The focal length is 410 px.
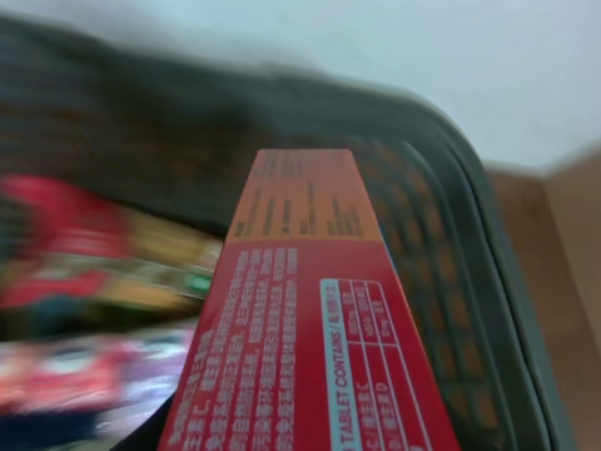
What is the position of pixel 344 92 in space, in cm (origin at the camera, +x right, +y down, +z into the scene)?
(2.9, -8.6, 26.3)

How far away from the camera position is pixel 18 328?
10.49 inches

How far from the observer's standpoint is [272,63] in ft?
1.511

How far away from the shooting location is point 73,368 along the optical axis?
259 mm

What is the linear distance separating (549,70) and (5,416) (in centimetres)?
67.3

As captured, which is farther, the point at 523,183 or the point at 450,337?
the point at 523,183

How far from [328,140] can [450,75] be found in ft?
1.063

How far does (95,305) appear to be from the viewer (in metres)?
0.276

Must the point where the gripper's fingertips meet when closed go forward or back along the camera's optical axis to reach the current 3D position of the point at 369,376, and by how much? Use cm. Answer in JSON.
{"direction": "back", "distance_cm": 3.2}

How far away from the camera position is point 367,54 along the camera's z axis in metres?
0.467

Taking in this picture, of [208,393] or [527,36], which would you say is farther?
[527,36]

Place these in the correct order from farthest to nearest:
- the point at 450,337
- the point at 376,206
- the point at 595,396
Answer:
the point at 595,396 > the point at 376,206 > the point at 450,337

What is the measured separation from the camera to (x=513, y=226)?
770mm

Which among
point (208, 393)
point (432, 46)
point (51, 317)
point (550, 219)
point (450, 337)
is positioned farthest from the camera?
point (550, 219)

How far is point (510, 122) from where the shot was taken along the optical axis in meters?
0.653

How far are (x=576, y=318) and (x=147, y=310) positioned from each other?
0.806 metres

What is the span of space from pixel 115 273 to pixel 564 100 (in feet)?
2.194

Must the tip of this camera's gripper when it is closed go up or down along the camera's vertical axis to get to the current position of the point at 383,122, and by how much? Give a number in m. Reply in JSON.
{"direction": "up", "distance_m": 0.107}

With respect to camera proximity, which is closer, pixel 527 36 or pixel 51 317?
pixel 51 317

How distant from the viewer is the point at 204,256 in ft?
1.055

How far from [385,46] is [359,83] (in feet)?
0.208

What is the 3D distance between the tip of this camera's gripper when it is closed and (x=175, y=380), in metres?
0.208

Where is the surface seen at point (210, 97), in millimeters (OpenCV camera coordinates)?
(-51, -74, 236)

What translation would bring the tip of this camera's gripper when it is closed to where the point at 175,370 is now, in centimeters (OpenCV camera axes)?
(-8.5, 6.3, 17.9)

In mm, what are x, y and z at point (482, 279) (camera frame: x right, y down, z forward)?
(128, 38, 280)

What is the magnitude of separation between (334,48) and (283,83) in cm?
24.4

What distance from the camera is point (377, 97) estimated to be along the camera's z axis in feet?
0.899
